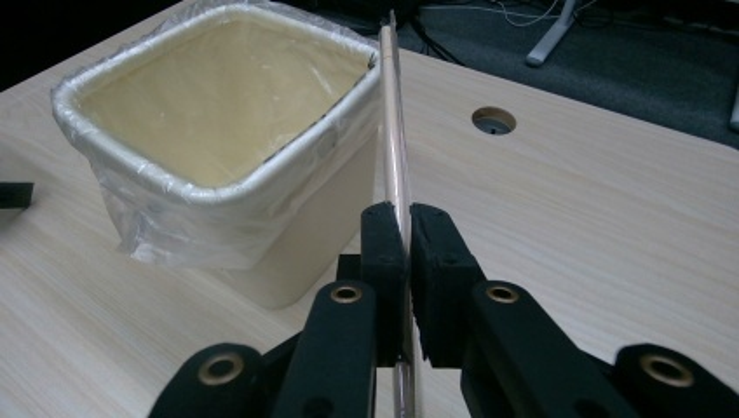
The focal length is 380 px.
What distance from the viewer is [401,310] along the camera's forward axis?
0.260 ft

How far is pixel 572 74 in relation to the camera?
1584 mm

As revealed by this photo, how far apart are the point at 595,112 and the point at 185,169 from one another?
1.449 ft

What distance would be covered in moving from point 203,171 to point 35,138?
0.25 meters

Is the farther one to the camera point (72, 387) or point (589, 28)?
point (589, 28)

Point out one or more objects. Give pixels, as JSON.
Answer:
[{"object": "stick", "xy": [396, 148]}]

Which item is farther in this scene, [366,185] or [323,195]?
[366,185]

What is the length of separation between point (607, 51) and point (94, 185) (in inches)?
78.55

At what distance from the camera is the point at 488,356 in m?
0.06

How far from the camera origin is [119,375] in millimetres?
267

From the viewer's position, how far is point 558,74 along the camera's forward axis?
1.58 metres

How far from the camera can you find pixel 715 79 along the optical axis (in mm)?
1551

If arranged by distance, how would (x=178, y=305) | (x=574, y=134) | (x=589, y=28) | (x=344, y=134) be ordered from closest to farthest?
(x=344, y=134)
(x=178, y=305)
(x=574, y=134)
(x=589, y=28)

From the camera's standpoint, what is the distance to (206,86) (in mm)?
307

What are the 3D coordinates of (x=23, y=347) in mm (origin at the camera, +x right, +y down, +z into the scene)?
(-256, 103, 279)

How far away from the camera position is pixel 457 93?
463 mm

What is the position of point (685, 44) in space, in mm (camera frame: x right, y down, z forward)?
(1441, -747, 1711)

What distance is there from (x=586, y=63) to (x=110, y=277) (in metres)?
1.88
